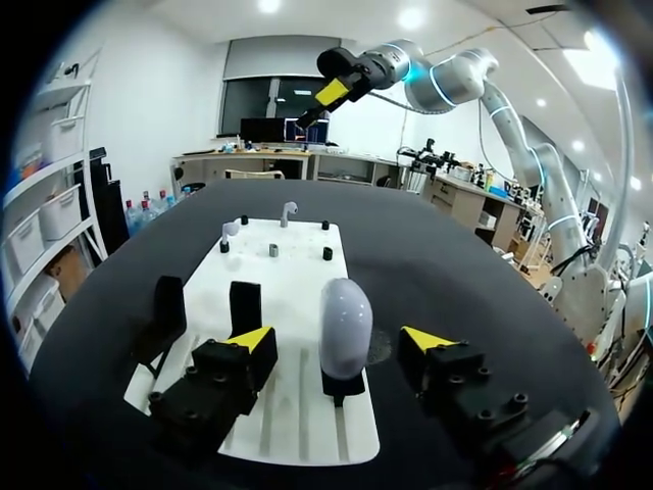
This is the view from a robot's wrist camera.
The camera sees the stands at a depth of 0.124 m.
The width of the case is 0.023 m.
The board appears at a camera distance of 0.215 m.
